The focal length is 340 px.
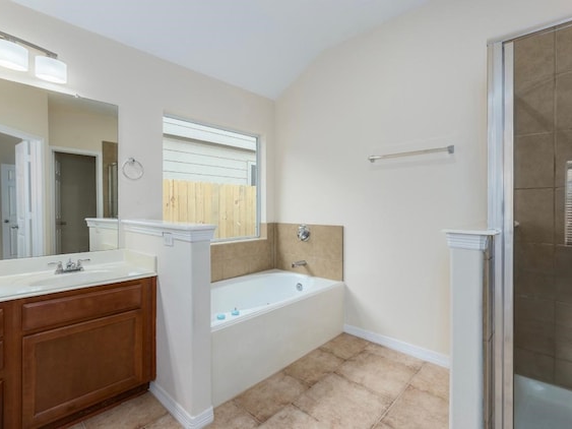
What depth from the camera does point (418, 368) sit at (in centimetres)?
249

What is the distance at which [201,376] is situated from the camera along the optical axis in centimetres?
188

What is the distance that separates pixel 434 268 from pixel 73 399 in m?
2.46

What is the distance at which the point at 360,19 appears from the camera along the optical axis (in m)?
2.78

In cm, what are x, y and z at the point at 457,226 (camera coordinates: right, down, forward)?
(123, 8, 244)

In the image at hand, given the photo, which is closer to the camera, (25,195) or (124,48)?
(25,195)

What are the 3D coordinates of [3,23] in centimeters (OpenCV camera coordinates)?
(-166, -112, 198)

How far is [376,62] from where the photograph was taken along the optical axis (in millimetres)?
2836

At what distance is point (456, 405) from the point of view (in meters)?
1.56

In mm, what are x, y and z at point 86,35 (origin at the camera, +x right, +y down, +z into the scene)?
(-1357, -1223, 2297)

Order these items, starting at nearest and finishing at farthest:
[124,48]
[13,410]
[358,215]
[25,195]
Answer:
[13,410], [25,195], [124,48], [358,215]

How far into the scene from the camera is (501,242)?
168 cm

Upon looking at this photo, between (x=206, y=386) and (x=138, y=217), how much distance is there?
135 cm

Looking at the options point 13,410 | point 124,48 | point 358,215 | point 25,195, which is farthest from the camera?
point 358,215

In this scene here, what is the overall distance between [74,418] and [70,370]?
0.30 meters

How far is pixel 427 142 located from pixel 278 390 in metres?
2.06

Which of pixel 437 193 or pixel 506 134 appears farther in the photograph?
pixel 437 193

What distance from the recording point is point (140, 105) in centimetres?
259

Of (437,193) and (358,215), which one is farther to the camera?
(358,215)

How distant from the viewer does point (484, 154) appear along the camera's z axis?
231 centimetres

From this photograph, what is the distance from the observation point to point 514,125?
1.72 meters

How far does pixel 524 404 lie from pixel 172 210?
8.89 feet

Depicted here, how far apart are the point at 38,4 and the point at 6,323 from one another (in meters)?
1.88
